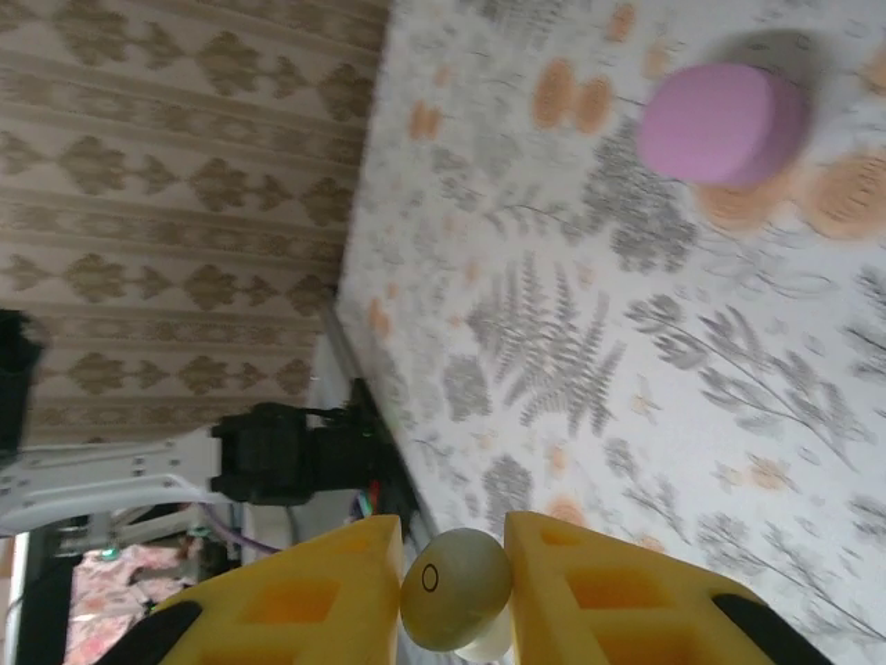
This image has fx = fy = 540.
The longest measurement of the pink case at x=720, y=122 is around 2.3 inches.
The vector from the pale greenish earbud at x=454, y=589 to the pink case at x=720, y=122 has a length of 7.1 inches.
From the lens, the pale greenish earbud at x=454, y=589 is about 3.1 inches away.
